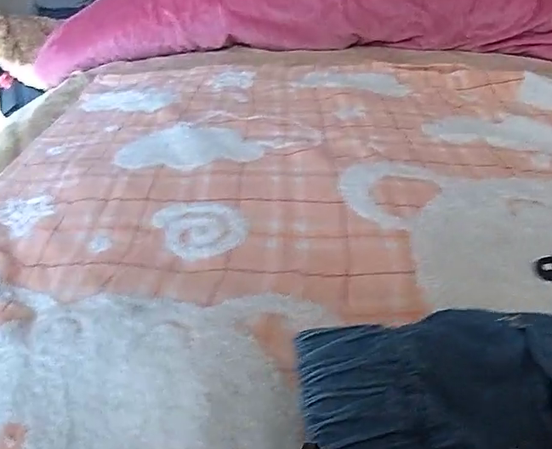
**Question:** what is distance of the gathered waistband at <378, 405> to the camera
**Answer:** It's about 0.156 meters away.

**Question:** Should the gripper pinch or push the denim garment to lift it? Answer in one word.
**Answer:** Pinch

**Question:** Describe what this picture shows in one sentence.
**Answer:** A blue denim garment lies on a fluffy orange and white patterned blanket spread out flat, with pink fabric behind it.

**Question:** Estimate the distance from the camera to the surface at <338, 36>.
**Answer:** Roughly 0.839 meters from the viewpoint.

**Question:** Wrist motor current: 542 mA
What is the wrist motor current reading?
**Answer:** The wrist motor current is 542 mA.

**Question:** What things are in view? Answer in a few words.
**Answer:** Patterned blanket, denim garment, pink fabric

